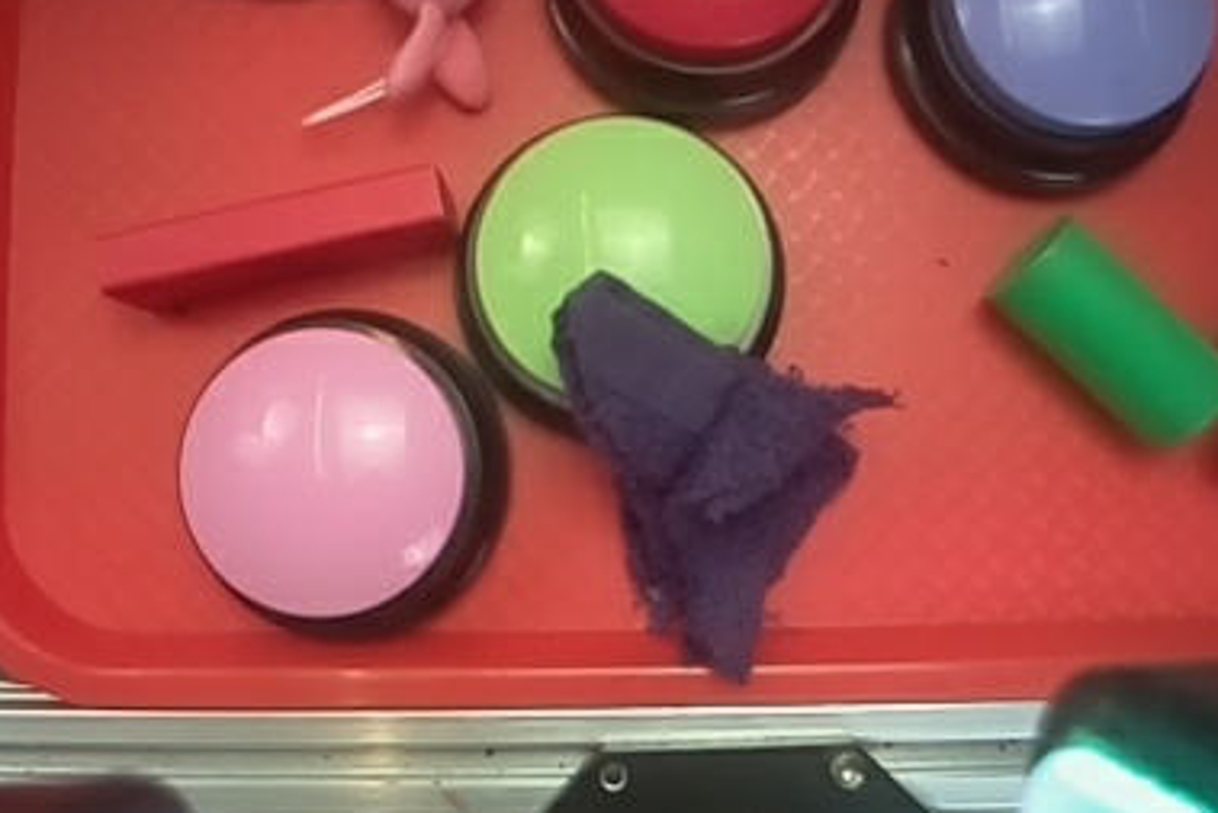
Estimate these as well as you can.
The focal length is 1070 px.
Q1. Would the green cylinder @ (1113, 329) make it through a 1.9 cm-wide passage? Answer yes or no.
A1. No

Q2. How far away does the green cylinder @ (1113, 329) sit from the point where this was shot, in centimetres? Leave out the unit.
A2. 27

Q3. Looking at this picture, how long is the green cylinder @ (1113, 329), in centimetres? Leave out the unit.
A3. 7

